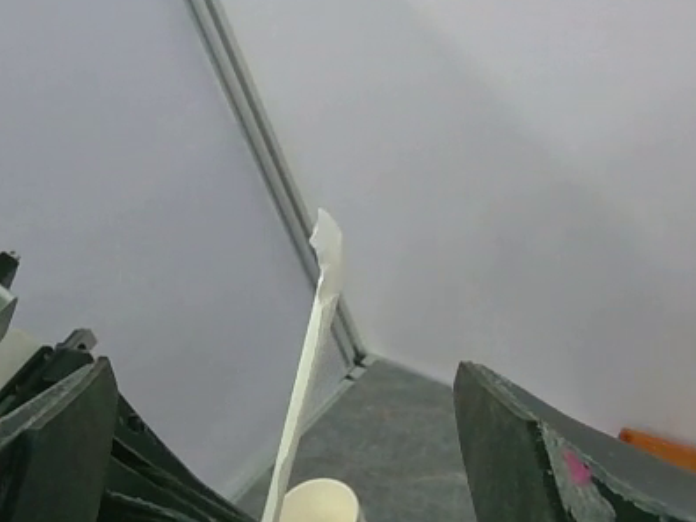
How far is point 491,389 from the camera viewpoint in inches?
4.99

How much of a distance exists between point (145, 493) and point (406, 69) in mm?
523

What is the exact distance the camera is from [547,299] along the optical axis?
75.7 cm

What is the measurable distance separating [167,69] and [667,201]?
0.563 metres

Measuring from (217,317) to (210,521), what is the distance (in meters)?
0.652

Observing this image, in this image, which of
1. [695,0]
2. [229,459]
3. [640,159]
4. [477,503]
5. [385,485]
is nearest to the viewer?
[477,503]

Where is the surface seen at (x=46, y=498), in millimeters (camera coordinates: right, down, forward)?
(-47, 37, 102)

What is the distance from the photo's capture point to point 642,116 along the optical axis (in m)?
0.563

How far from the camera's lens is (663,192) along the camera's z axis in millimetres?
589

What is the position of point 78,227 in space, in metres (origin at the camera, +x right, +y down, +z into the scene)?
(-0.314, -0.039, 0.778)

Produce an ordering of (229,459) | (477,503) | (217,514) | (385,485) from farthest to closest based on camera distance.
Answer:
(229,459) > (385,485) > (217,514) > (477,503)

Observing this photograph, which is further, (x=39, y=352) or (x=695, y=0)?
(x=695, y=0)

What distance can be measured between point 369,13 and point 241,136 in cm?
28.6

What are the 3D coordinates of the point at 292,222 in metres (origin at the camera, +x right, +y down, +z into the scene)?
(-0.079, -0.054, 0.972)

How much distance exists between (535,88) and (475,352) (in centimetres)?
39.8

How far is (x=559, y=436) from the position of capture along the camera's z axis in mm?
102

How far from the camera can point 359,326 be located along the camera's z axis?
1078 mm

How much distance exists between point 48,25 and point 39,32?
0.49 inches

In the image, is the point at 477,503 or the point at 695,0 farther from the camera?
the point at 695,0

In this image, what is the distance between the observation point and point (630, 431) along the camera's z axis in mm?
775

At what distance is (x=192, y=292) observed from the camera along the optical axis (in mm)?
901

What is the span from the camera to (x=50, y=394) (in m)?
0.120

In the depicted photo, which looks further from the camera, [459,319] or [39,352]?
[459,319]
